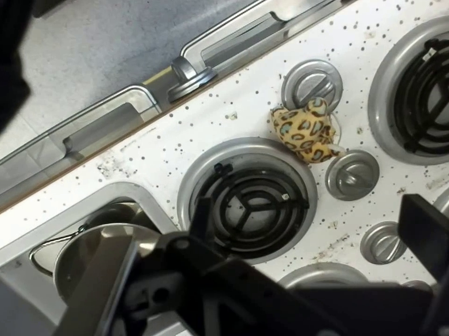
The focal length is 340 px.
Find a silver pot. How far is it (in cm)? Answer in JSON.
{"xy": [120, 220], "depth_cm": 32.8}
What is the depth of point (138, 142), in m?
0.297
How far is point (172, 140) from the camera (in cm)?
30.0
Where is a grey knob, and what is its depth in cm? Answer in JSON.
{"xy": [313, 78], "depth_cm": 28.5}
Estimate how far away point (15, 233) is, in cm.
31.8
